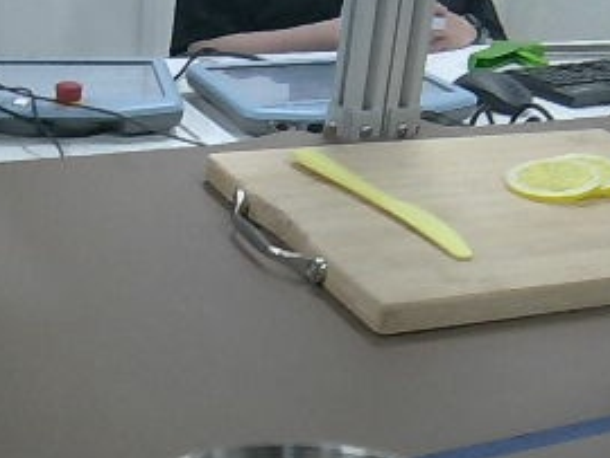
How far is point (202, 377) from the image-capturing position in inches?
18.23

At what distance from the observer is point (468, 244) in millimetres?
589

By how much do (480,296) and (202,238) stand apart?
17.1 centimetres

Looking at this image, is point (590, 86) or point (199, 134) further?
point (590, 86)

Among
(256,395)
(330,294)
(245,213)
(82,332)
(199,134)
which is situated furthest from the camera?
(199,134)

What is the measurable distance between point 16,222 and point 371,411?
0.267 metres

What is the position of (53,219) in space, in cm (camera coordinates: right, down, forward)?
(-15.0, -0.6, 61.9)

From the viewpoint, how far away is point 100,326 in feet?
1.638

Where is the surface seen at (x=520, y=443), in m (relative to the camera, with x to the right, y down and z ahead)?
(0.089, 0.089, 0.438)

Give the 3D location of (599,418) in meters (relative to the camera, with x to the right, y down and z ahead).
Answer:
(0.127, 0.083, 0.465)

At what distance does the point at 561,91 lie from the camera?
1.403 metres

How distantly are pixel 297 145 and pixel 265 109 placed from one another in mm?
387

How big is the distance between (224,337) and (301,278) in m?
0.084

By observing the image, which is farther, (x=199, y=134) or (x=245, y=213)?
(x=199, y=134)

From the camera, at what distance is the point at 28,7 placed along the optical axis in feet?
8.445

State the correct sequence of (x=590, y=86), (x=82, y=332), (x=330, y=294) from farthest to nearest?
(x=590, y=86), (x=330, y=294), (x=82, y=332)

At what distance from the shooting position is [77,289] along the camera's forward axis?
53.4 cm

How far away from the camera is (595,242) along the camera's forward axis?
612 mm

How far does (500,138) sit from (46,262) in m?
0.374

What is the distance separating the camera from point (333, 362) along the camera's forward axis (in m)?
0.488

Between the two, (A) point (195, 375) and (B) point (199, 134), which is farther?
(B) point (199, 134)

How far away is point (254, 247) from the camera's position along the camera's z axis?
23.45 inches

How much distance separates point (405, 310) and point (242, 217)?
6.26 inches
